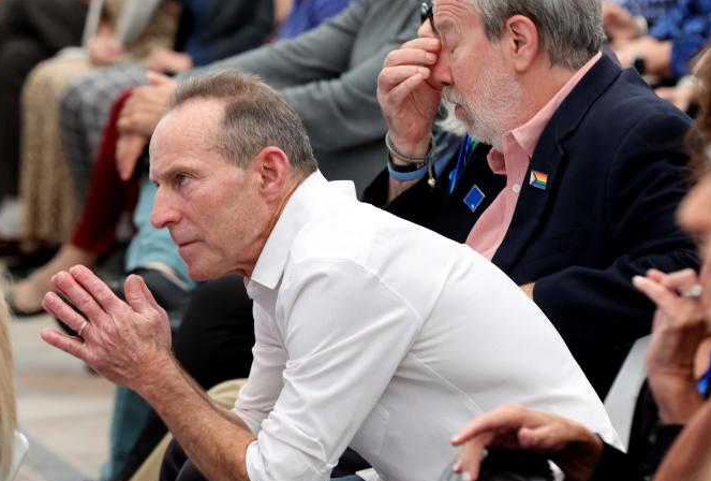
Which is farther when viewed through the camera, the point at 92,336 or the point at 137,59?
the point at 137,59

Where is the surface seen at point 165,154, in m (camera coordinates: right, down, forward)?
(-0.33, -0.15, 5.11)

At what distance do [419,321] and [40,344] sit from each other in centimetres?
711

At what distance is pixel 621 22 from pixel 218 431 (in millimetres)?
5433

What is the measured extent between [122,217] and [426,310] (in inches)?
257

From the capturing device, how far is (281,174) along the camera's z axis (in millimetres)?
5011

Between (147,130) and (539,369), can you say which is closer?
(539,369)

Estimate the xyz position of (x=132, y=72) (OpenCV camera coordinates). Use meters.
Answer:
(-0.88, -0.67, 11.62)

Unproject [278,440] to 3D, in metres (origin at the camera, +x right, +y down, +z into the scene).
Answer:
(-0.12, 0.31, 4.55)

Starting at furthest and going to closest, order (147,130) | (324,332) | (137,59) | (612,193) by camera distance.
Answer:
(137,59) → (147,130) → (612,193) → (324,332)

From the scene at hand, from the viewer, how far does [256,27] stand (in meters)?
11.4

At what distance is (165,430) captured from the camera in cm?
700

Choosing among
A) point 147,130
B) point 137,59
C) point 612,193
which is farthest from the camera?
point 137,59

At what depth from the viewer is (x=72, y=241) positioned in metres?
11.0

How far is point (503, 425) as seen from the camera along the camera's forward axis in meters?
3.98

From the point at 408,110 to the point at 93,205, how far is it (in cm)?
460

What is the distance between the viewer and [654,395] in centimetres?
404

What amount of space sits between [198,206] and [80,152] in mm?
6889

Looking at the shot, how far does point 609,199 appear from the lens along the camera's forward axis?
545 centimetres

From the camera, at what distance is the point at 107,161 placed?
1060cm

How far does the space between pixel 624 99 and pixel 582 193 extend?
8.3 inches

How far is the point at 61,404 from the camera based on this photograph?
33.5ft

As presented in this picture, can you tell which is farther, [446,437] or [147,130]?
[147,130]
